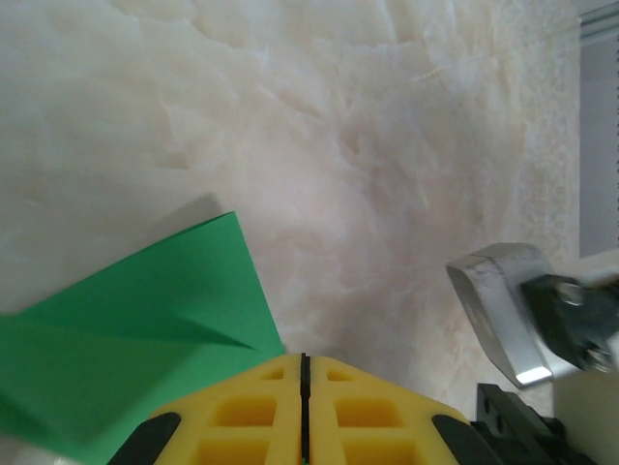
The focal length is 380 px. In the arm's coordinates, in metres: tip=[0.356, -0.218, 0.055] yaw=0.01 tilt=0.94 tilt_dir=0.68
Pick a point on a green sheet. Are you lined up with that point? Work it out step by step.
Green sheet: at (172, 320)
Going straight down, the gripper lands at: (217, 349)
Error right in the image ~ -0.016 m
Error up in the image ~ 0.011 m
Image right, in the arm's axes = (cos(yaw), sin(yaw)) = (cos(0.01), sin(0.01)) = (1.000, 0.010)
Image up, in the arm's axes = (-sin(yaw), cos(yaw)) = (-0.010, 1.000)
Move = error right * image right + error up * image up = -0.016 * (1.000, 0.010) + 0.011 * (-0.010, 1.000) = (-0.016, 0.011) m
New position = tip + move = (0.356, -0.218) + (-0.016, 0.011) = (0.340, -0.207) m
Length of the move = sqrt((-0.016)**2 + 0.011**2) = 0.019 m
Lined up (within 0.02 m)? 0.019 < 0.02, so yes
